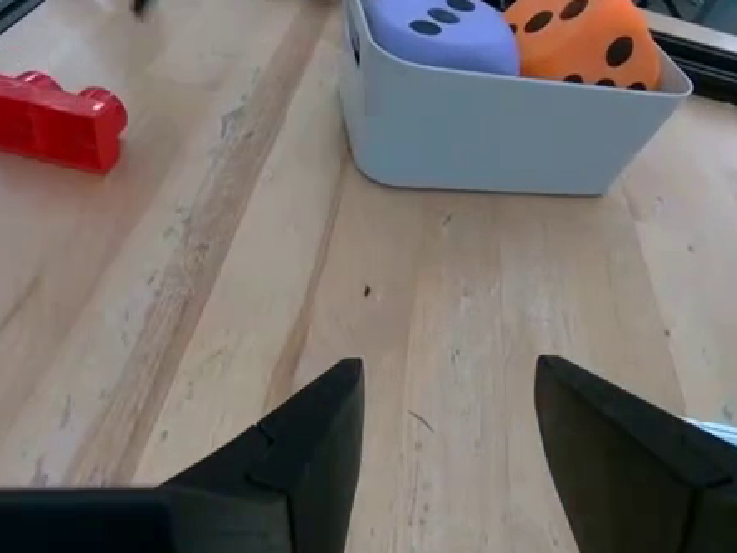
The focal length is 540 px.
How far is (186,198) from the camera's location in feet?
0.933

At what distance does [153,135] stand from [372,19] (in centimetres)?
13.9

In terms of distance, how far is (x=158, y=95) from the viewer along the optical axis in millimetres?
337

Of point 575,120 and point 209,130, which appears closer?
point 575,120

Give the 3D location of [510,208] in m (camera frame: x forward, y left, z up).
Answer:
(0.328, -0.088, 0.042)

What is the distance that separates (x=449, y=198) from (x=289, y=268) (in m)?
0.112

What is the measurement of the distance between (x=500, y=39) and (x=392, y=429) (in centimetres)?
20.6

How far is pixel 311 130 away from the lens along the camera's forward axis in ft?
1.121

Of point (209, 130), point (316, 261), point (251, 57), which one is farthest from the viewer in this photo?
point (251, 57)

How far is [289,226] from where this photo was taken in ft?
0.932

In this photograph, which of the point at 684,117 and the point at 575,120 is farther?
the point at 684,117

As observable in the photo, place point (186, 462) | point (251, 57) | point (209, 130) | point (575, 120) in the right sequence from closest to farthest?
point (186, 462)
point (575, 120)
point (209, 130)
point (251, 57)

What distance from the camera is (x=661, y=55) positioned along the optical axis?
311 mm

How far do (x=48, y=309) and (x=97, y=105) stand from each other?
102mm

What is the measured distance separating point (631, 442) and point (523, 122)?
251 millimetres

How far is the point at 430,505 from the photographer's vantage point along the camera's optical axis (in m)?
0.202

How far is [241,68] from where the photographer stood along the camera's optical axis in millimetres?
371

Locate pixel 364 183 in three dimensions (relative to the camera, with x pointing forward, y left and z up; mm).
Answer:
(318, 2, 54)

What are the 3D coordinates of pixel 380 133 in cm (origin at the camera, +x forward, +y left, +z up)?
(28.8, -0.7, 7.6)

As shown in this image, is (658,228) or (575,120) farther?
(658,228)

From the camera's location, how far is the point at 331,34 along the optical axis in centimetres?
42.8

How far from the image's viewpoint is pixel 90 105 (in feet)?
0.866

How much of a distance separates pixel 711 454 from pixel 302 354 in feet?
0.617
